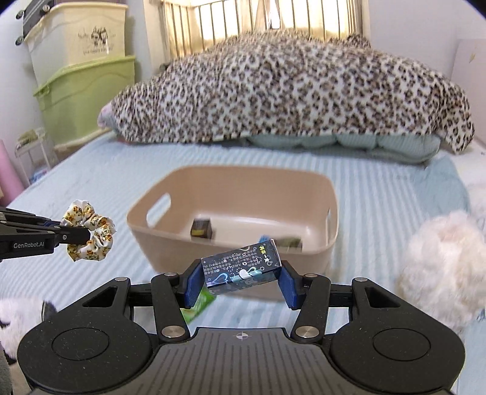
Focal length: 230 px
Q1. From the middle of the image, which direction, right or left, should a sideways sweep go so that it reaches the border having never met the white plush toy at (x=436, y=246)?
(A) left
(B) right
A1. (A) left

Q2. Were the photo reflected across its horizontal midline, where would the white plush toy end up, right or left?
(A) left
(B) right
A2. (B) right

